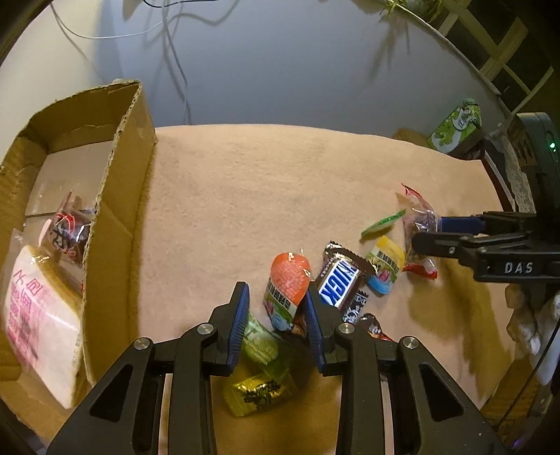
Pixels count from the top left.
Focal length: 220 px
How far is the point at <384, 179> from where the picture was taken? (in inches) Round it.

Approximately 8 in

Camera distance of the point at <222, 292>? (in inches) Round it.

Approximately 5 in

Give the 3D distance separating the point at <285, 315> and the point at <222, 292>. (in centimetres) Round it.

Approximately 5 cm

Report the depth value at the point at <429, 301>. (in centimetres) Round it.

Approximately 16 cm

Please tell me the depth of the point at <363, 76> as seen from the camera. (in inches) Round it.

Approximately 18 in

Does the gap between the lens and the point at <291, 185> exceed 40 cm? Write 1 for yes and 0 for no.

0

